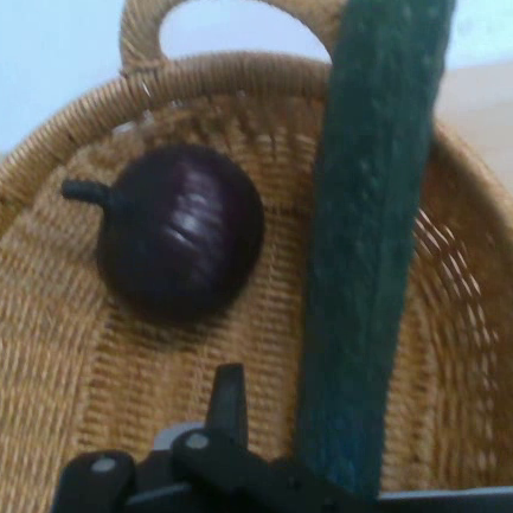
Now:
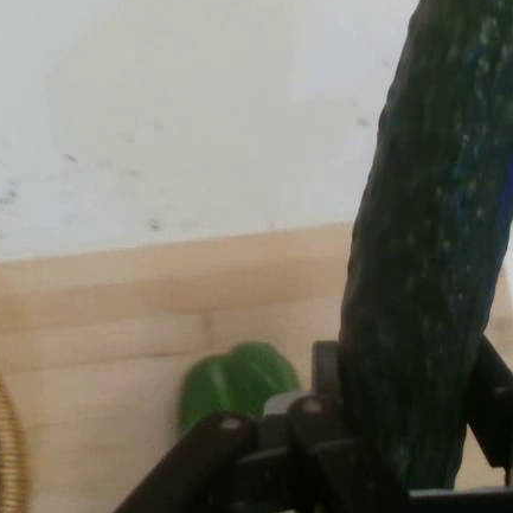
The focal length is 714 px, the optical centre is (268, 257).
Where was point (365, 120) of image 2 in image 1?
out of view
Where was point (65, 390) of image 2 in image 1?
hidden
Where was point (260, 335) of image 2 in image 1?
out of view
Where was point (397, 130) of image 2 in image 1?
moved
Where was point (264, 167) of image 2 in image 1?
out of view
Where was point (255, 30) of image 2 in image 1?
out of view
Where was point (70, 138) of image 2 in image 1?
out of view
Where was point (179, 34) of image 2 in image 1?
out of view
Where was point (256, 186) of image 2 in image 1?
out of view
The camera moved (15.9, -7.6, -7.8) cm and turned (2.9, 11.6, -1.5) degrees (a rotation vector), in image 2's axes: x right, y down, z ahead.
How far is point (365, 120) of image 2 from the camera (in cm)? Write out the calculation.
Same point in image 1: out of view, so can't triangulate
Depth ≈ 46.7 cm
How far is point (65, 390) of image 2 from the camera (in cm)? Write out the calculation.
Same point in image 1: hidden, so can't triangulate
Depth ≈ 42.5 cm
